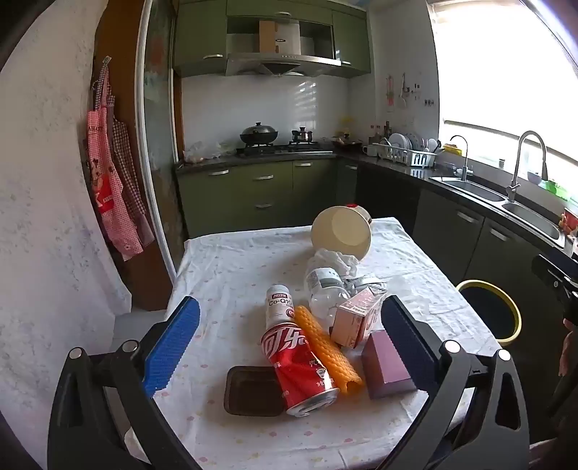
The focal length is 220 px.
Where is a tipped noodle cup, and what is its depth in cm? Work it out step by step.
Location: (341, 230)
Edge pixels: (312, 222), (371, 236)
Size in the image = √((371 - 312)² + (236 - 222)²) = 61 px
True size ≈ 12.8 cm
Distance = focal length × true size / size in the image = 220 × 12.8 / 61 = 46.2 cm
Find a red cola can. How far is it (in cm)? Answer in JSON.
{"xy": [300, 365], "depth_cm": 20.7}
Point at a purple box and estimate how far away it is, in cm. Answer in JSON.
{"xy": [387, 365], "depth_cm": 20.5}
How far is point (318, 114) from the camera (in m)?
1.964
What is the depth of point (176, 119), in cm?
149.5
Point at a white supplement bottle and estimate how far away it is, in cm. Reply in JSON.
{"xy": [280, 300], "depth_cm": 32.6}
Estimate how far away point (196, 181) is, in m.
1.465
